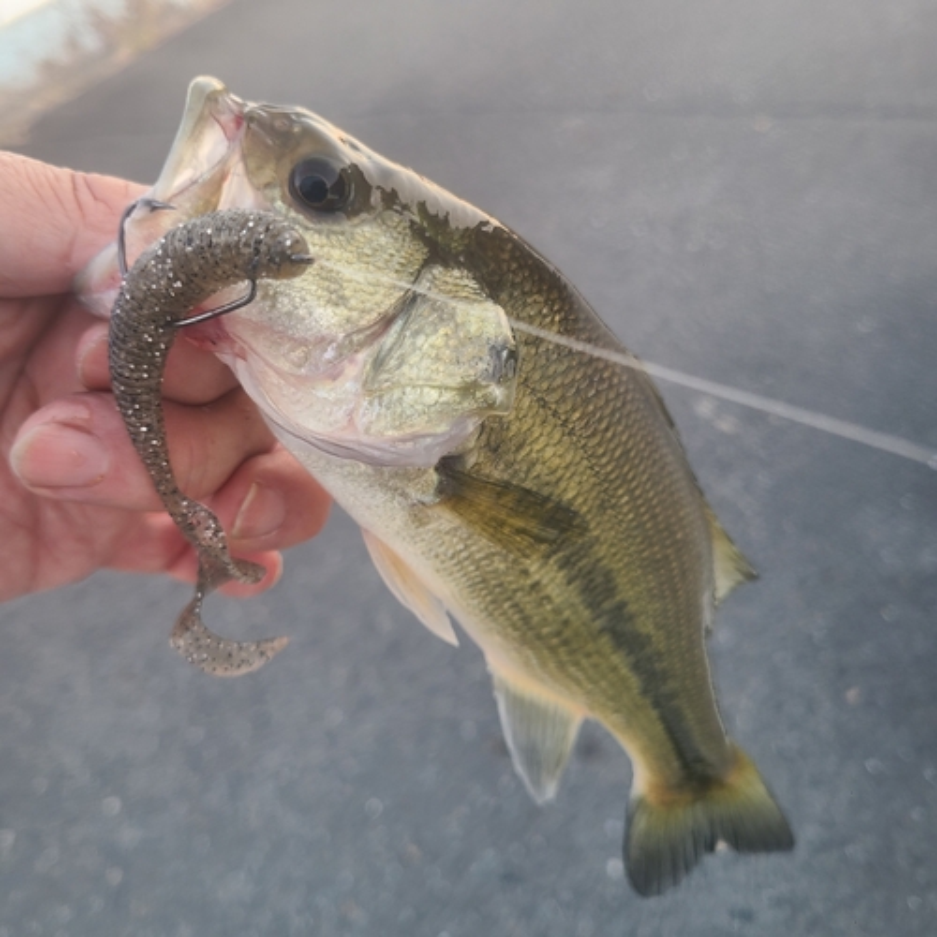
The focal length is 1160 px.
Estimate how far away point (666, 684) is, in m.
0.294
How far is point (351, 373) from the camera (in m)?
0.239
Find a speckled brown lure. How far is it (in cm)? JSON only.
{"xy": [141, 381], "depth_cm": 21.8}
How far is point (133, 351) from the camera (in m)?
0.214
